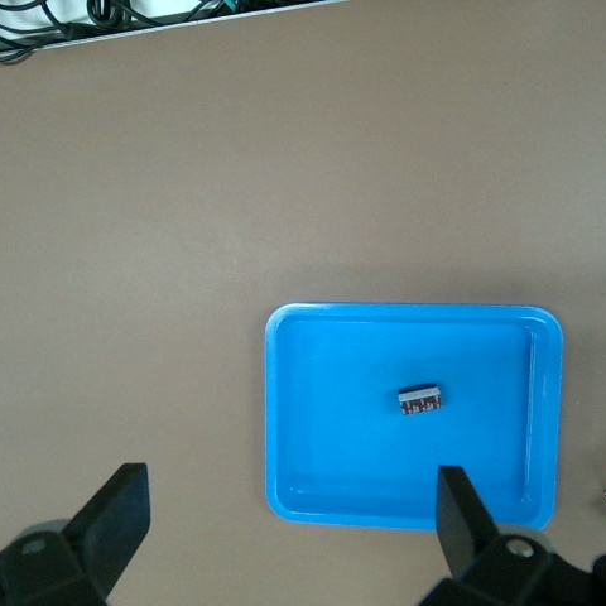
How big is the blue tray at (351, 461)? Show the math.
Physical size ≈ 33.8 cm
Opposite edges: (266, 415), (558, 418)
Size in the image = √((558 - 266)² + (418 - 415)²) = 292 px
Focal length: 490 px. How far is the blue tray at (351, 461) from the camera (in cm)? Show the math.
Distance = focal length × physical size / size in the image = 490 × 33.8 / 292 = 56.7 cm
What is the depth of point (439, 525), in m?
0.148
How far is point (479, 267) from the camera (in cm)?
56.9
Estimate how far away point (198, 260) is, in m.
0.600
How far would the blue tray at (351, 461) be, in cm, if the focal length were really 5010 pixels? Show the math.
Distance = focal length × physical size / size in the image = 5010 × 33.8 / 292 = 579.9 cm
